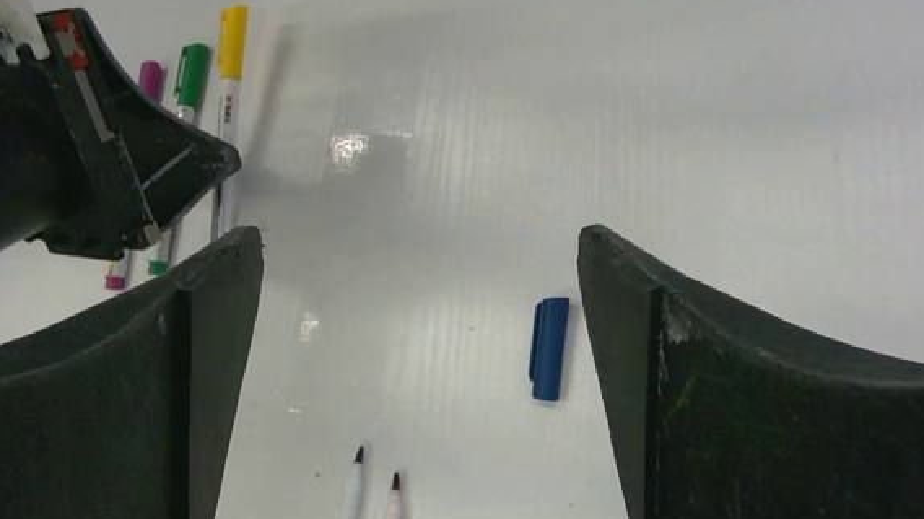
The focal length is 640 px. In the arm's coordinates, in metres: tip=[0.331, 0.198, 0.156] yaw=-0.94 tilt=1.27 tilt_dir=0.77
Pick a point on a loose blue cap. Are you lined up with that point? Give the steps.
Loose blue cap: pixel (549, 347)
Spot straight below the gripper: (553, 310)
Offset right in the picture ≈ -0.003 m
Offset up in the picture ≈ -0.014 m
Picture right, in the arm's axes = (cos(yaw), sin(yaw)) = (cos(-0.94), sin(-0.94)) = (0.590, -0.808)
Picture up, in the arm's axes = (-sin(yaw), cos(yaw)) = (0.808, 0.590)
Move = offset right · picture right + offset up · picture up = -0.003 · (0.590, -0.808) + (-0.014) · (0.808, 0.590) = (-0.013, -0.006) m
Target = tip + move = (0.331, 0.198) + (-0.013, -0.006) = (0.318, 0.192) m
Length of the move = √((-0.013)² + (-0.006)²) = 0.014 m
Lined up (within 0.02 m)? 0.014 < 0.02, so yes
